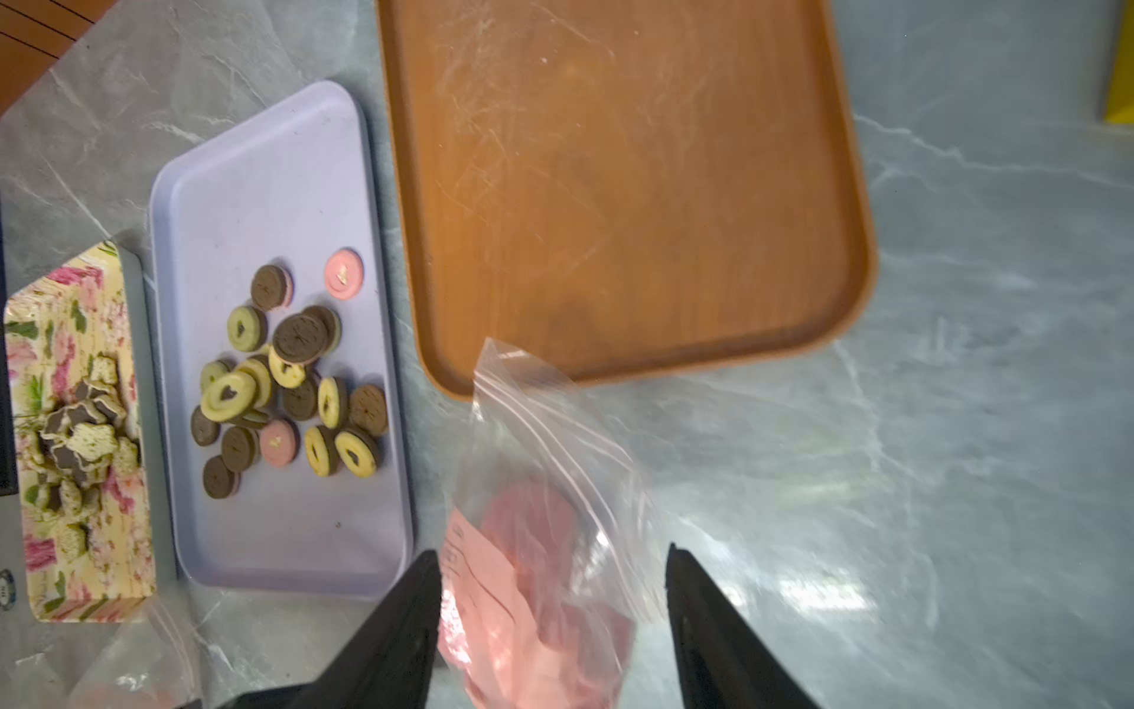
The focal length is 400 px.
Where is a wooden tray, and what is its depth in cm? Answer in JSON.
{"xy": [635, 210], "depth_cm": 19.8}
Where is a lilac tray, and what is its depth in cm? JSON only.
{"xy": [266, 195], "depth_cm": 29.2}
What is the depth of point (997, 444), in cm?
15.3
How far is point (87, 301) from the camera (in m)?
0.374
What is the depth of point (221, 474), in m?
0.297
